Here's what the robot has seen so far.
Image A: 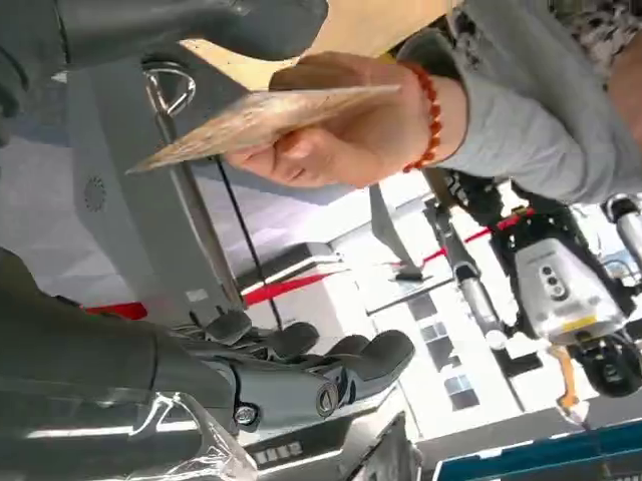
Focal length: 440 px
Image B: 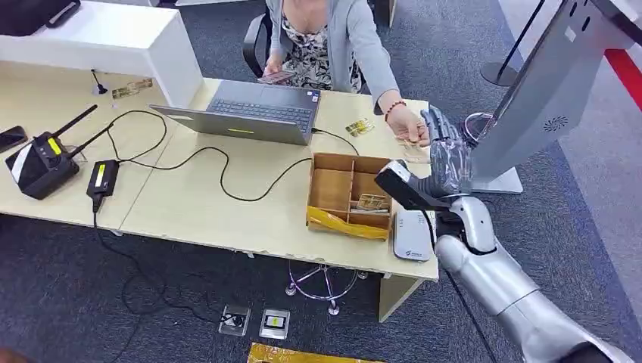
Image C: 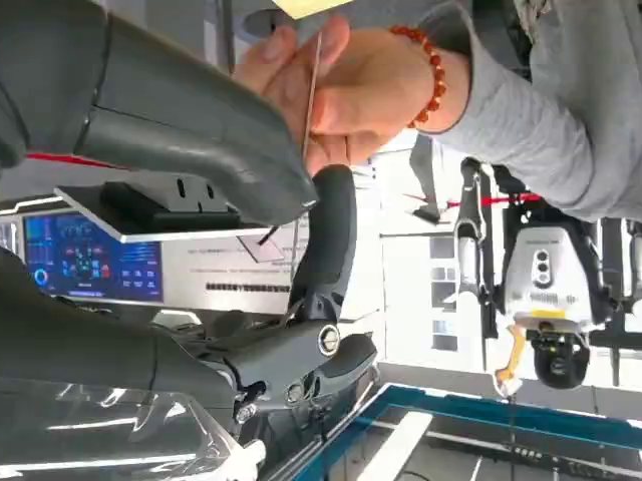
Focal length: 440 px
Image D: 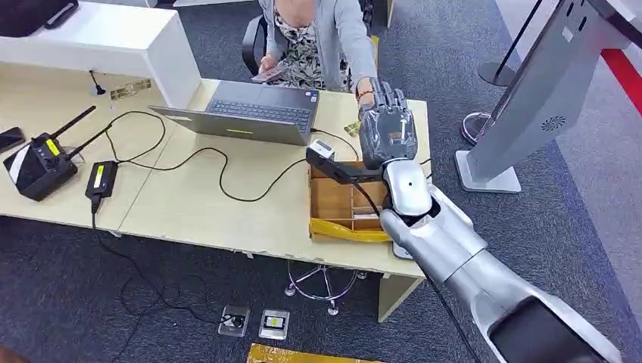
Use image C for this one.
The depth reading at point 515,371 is 1.73 m.
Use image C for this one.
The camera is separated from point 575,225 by 1.62 m.
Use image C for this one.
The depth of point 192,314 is 6.47 m.
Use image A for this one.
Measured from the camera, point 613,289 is 1.61 m away.
